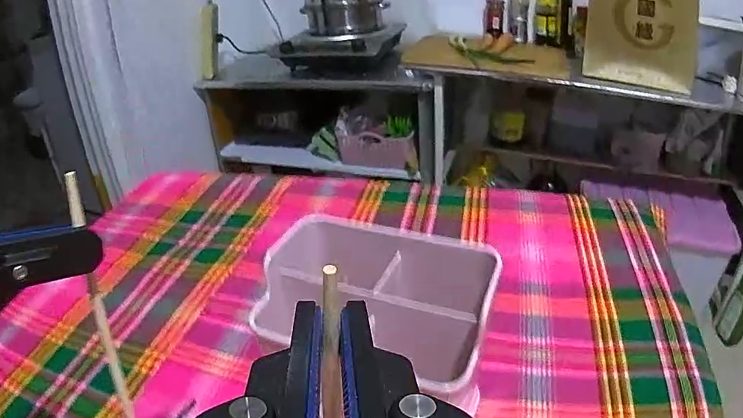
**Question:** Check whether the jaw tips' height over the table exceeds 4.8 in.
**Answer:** Yes

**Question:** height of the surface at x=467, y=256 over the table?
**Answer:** Approximately 5.1 in

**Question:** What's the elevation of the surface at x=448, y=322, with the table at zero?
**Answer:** Approximately 4.4 in

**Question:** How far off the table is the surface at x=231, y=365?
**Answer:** Approximately 0.0 in

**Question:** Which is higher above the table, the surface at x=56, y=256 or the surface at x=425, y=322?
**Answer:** The surface at x=56, y=256

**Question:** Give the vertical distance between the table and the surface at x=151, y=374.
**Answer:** Approximately 0.0 in

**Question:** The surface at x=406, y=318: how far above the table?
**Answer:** Approximately 4.3 in

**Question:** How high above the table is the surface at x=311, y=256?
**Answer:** Approximately 4.4 in

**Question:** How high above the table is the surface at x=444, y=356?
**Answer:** Approximately 3.2 in

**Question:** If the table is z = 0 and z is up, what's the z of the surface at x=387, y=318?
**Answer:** Approximately 4.1 in

